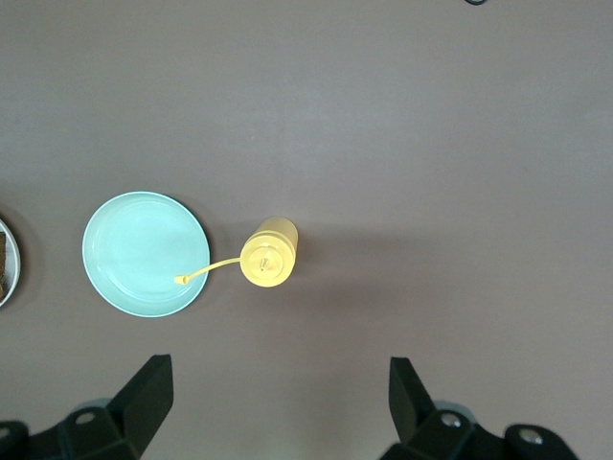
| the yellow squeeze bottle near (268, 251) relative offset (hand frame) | Left: 3 centimeters, up: 1 centimeter and forward: 25 centimeters. |
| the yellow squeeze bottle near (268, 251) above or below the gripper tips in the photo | Above. |
